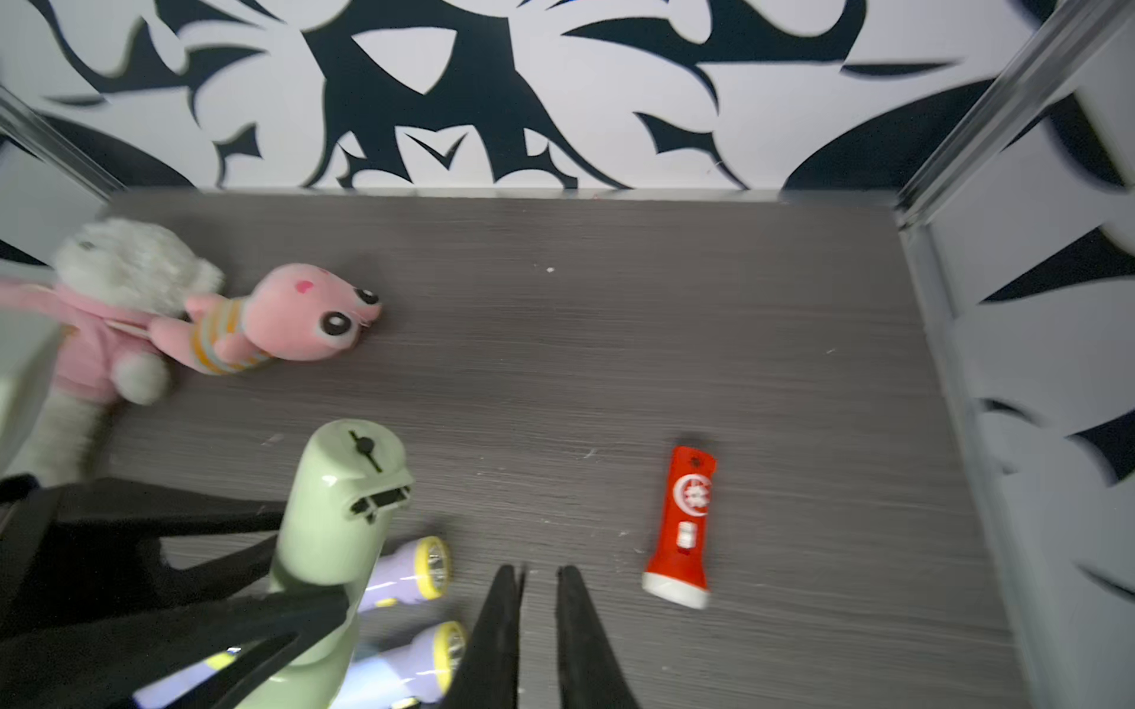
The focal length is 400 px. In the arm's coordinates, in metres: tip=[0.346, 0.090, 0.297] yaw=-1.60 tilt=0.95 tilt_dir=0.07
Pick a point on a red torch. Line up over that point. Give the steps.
Red torch: at (680, 527)
Where the gripper would land: (595, 579)
Gap right in the picture ≈ 0.071 m
Gap up in the picture ≈ 0.034 m
Picture right, in the arm's axes = (cos(yaw), sin(yaw)) = (cos(-1.60), sin(-1.60)) = (-0.029, -1.000)
Picture up, in the arm's axes = (-sin(yaw), cos(yaw)) = (1.000, -0.029)
Move = gap right · picture right + gap up · picture up = 0.071 · (-0.029, -1.000) + 0.034 · (1.000, -0.029) = (0.032, -0.072) m
New position = tip + move = (0.346, 0.090) + (0.032, -0.072) = (0.378, 0.018) m
Distance to move = √(0.032² + (-0.072)²) = 0.079 m
Already lined up (within 0.02 m)? 0.079 ≥ 0.02, so no
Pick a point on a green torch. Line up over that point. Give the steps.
Green torch: at (341, 509)
Where the gripper would land: (595, 579)
Gap right in the picture ≈ -0.070 m
Gap up in the picture ≈ 0.019 m
Picture right, in the arm's axes = (cos(yaw), sin(yaw)) = (cos(-1.60), sin(-1.60)) = (-0.029, -1.000)
Picture up, in the arm's axes = (-sin(yaw), cos(yaw)) = (1.000, -0.029)
Move = gap right · picture right + gap up · picture up = -0.070 · (-0.029, -1.000) + 0.019 · (1.000, -0.029) = (0.021, 0.069) m
New position = tip + move = (0.346, 0.090) + (0.021, 0.069) = (0.367, 0.159) m
Distance to move = √(0.021² + 0.069²) = 0.072 m
Already lined up (within 0.02 m)? 0.072 ≥ 0.02, so no
